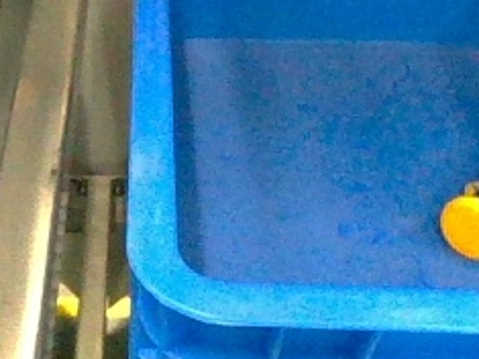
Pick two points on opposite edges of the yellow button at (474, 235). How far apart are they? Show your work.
Physical size ≈ 3.7 cm
Opposite edges: (474, 196), (474, 260)
Apparent size = 260 − 196 = 64 px
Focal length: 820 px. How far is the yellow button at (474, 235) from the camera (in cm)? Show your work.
Distance = focal length × physical size ÷ apparent size = 820 × 3.7 ÷ 64 = 47.4 cm
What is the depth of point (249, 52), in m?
0.66
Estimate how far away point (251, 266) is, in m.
0.48
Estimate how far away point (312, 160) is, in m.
0.55
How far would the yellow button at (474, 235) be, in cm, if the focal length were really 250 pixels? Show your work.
Distance = focal length × physical size ÷ apparent size = 250 × 3.7 ÷ 64 = 14.5 cm
